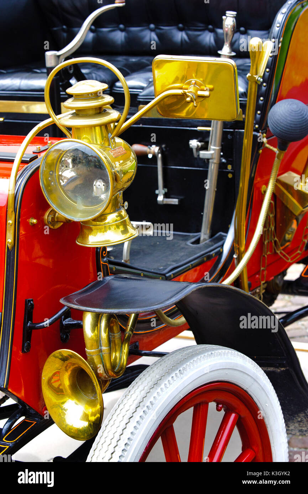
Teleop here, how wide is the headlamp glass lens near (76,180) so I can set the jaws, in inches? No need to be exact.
7 in
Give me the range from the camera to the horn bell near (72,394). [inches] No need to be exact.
67 in
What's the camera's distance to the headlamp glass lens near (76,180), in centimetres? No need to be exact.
163 cm
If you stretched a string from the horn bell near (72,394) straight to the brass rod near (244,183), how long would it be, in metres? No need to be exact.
0.76 m
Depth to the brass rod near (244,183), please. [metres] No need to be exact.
2.11 m
